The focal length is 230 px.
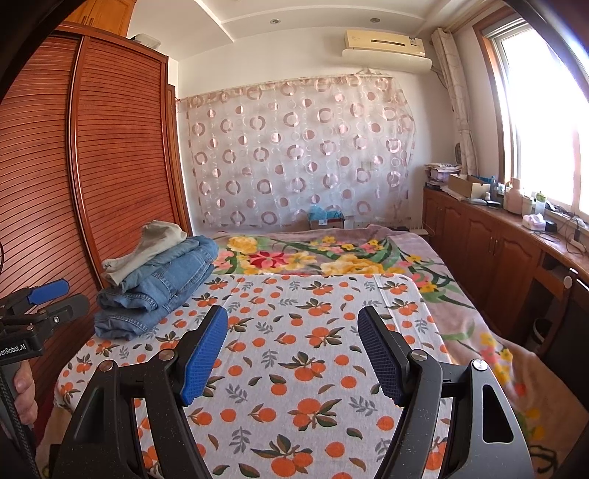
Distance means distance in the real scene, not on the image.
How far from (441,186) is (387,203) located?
0.58 meters

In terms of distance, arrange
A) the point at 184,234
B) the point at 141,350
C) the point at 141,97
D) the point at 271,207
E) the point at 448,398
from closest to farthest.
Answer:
1. the point at 448,398
2. the point at 141,350
3. the point at 184,234
4. the point at 141,97
5. the point at 271,207

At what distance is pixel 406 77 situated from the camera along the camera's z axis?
1550mm

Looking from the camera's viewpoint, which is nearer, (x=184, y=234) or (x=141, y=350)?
(x=141, y=350)

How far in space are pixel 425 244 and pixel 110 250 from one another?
1.74m

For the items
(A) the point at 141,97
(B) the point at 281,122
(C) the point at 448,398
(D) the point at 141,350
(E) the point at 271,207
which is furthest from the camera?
(E) the point at 271,207

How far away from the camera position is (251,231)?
7.705 ft

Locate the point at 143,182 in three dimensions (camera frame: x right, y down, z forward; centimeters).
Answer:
(-80.9, -37.0, 100.3)

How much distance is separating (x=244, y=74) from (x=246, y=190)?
1.23m

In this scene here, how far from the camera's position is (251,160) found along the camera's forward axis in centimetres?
206.9

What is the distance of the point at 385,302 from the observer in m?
0.45

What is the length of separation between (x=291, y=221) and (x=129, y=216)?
1.58 meters

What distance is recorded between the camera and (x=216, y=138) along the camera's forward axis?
6.555ft

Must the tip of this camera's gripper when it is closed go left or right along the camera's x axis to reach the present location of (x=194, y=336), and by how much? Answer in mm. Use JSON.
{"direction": "left", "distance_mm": 45}

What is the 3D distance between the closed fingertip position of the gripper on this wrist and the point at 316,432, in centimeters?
21.5

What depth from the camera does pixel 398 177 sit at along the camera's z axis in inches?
77.12

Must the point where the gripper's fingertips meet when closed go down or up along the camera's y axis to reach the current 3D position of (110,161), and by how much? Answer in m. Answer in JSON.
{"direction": "up", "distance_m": 0.451}

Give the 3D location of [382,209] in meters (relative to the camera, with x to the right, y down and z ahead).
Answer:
(0.876, -0.413, 2.106)

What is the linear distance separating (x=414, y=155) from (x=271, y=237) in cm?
161.2

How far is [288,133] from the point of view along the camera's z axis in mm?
1933

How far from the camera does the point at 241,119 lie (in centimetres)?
190.6

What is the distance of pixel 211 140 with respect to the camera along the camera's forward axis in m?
2.00

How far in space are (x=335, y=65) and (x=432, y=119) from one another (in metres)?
1.09

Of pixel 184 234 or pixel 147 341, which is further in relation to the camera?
pixel 184 234

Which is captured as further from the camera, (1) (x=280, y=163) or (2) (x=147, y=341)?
(1) (x=280, y=163)

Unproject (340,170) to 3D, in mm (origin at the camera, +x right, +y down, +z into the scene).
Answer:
(447, -758, 2028)

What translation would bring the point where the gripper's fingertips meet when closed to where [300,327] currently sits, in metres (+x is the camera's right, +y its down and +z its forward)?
(0.013, 0.106, 0.282)
